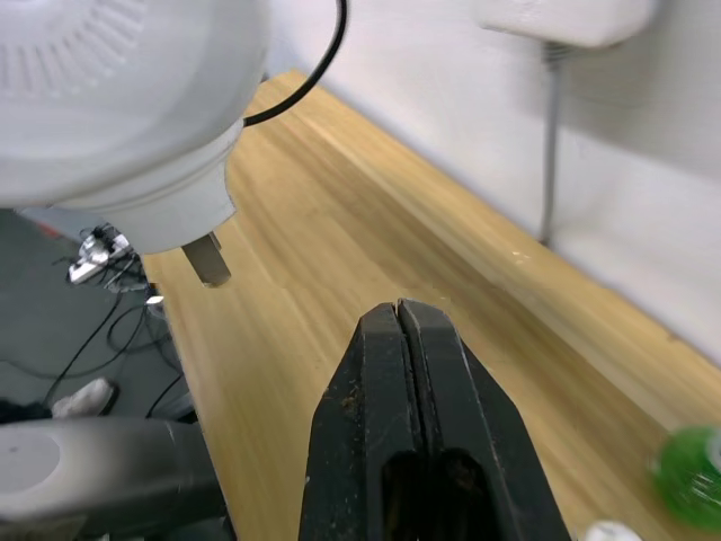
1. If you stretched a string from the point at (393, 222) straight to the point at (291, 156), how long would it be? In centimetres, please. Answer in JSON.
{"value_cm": 17.9}
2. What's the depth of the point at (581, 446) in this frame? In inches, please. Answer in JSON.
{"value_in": 9.6}
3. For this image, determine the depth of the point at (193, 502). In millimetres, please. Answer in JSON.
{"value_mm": 414}
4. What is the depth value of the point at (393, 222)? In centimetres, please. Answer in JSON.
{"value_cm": 39.2}
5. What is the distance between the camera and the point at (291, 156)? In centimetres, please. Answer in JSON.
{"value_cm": 50.3}
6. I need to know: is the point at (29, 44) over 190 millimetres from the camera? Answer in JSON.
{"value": false}
